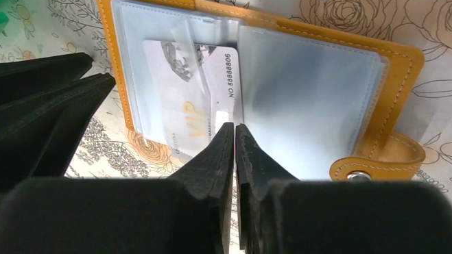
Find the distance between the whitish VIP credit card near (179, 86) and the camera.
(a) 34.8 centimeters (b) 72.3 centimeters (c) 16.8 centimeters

c

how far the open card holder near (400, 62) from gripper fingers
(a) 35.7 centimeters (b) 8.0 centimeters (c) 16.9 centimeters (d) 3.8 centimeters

b

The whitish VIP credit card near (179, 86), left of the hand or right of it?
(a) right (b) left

b

